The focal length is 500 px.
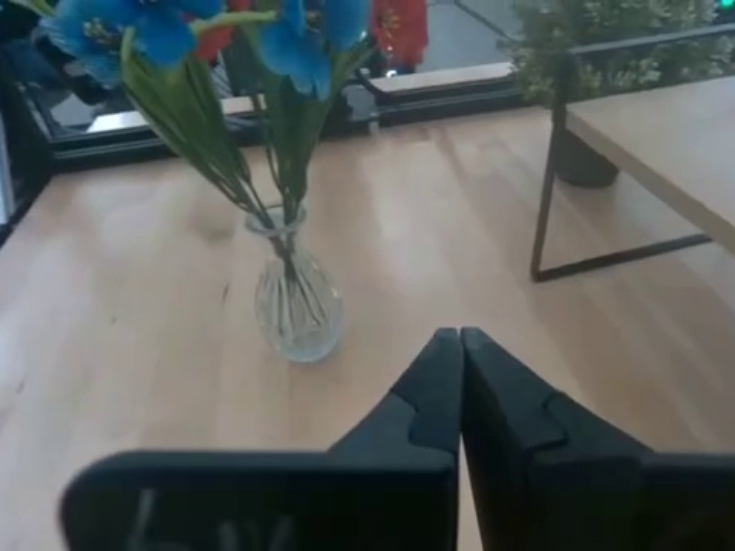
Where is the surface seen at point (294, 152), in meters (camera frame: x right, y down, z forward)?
(-0.038, -0.065, 0.268)

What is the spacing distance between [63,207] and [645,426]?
0.594 meters

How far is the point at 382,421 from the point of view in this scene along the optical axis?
0.066 m

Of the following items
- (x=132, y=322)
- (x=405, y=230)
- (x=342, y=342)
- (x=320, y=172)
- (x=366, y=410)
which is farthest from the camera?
(x=320, y=172)

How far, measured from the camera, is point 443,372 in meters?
0.081

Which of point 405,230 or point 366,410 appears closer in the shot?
point 366,410

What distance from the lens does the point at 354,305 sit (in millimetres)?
399

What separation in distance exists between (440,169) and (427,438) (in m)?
0.515

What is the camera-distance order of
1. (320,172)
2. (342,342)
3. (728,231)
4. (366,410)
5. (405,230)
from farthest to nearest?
(320,172) > (405,230) > (342,342) > (366,410) > (728,231)

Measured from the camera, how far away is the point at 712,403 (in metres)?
0.295

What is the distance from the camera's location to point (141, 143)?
2.102 ft

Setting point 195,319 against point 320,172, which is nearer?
point 195,319

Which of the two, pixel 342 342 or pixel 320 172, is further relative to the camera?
pixel 320 172

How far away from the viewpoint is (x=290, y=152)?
0.267m

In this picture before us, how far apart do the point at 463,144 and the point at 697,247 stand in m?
0.284

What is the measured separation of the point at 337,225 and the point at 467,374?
0.410 m

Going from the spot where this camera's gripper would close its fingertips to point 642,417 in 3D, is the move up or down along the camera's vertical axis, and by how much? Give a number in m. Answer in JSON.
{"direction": "down", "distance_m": 0.070}

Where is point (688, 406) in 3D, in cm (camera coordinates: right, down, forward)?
(20.2, 8.2, 29.6)

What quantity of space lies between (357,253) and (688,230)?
299mm

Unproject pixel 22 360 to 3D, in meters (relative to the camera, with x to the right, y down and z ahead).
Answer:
(-0.258, 0.064, 0.394)

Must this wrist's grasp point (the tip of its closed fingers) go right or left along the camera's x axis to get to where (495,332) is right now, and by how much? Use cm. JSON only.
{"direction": "right", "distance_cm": 7.5}

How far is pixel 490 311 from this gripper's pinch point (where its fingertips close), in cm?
28.0

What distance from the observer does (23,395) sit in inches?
14.45

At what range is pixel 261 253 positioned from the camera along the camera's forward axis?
466 mm

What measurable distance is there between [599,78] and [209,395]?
1.223 ft

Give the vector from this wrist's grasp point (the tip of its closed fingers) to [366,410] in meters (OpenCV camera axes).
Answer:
(-0.019, 0.070, 0.215)

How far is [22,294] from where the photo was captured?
17.90 inches
